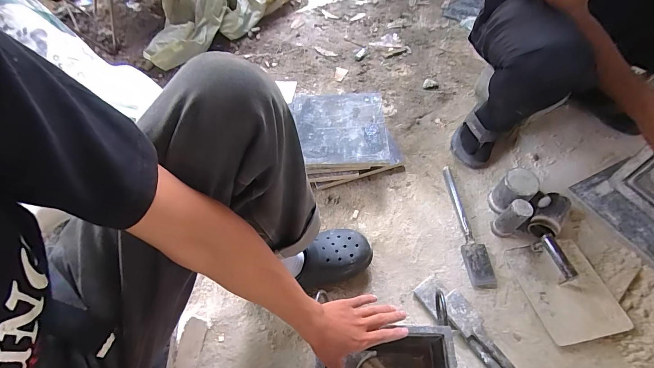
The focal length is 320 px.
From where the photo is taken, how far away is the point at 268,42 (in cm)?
121.8

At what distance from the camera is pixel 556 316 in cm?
66.5

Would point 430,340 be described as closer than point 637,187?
Yes

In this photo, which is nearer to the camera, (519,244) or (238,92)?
(238,92)

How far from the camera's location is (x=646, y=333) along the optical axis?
0.636 meters

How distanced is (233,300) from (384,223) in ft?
1.298

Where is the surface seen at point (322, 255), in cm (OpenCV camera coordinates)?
(-1.0, 15.2, 67.8)

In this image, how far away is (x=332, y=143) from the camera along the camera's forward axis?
83.0 centimetres

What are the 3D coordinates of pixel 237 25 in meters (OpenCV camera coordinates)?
(-0.326, -0.576, 1.171)

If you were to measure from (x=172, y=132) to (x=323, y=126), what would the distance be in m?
0.574

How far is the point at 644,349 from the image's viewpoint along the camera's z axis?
2.043 feet

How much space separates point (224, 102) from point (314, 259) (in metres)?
0.432

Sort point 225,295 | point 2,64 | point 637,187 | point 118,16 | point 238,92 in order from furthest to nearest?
point 118,16, point 637,187, point 225,295, point 238,92, point 2,64

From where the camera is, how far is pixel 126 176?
254 millimetres

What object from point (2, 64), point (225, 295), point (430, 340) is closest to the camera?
point (2, 64)

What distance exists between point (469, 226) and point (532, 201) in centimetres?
15.0

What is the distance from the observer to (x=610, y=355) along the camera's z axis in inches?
24.81

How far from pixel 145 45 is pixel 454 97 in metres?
1.120

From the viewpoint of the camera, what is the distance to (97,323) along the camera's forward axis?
0.346 m

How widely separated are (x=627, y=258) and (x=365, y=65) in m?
0.930

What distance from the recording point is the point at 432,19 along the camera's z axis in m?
1.385

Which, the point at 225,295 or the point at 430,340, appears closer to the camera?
the point at 430,340

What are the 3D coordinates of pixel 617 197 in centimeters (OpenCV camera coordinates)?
(73.4, 3.5, 81.1)
